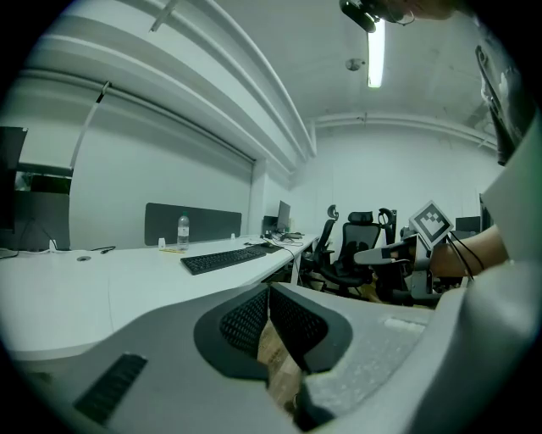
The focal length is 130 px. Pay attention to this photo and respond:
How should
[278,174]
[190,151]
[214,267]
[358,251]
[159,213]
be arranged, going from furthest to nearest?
[278,174], [358,251], [190,151], [159,213], [214,267]

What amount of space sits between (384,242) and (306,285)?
54.56 inches

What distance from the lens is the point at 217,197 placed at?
1264 millimetres

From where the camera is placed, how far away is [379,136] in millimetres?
1743

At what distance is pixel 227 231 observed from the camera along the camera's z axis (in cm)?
105.8

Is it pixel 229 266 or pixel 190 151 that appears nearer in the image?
pixel 229 266

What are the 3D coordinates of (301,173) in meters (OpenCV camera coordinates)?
(0.612, -0.892, 2.498)

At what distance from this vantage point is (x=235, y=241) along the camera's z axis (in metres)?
1.040

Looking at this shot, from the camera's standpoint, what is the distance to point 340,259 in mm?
1456

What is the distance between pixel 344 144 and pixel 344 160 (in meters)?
0.364

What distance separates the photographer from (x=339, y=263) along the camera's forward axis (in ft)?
4.627

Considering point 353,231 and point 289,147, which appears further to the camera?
point 289,147

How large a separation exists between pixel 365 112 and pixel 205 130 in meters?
2.581

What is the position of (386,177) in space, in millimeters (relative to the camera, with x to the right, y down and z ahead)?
(1980, -676, 1701)

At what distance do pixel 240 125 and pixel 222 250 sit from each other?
1.335 m

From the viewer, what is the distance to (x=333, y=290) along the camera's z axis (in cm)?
149.1

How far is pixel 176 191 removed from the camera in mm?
887

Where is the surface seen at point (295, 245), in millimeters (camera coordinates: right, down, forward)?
(220, 261, 1141)

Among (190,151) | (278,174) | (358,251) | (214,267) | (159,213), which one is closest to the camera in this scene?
(214,267)

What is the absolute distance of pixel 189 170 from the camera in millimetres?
970

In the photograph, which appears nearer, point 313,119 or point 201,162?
point 201,162

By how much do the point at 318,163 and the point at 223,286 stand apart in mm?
2624

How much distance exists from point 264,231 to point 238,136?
1.168 metres
